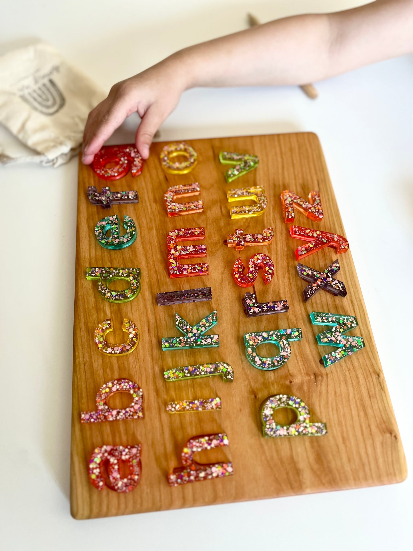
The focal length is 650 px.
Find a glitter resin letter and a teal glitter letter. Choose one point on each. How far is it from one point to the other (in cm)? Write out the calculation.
Glitter resin letter: at (200, 372), depth ≈ 47.2 cm
Teal glitter letter: at (193, 334), depth ≈ 48.3 cm
Difference across the image ≈ 2.7 cm
Depth difference = 48.3 − 47.2 = 1.1 cm
Straight-line distance = √(difference across the image² + depth difference²) = √(2.7² + 1.1²) = 2.9 cm
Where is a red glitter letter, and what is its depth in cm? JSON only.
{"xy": [200, 467], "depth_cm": 44.6}
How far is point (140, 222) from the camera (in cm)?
54.4
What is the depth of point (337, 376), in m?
0.48
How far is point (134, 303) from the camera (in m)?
0.50
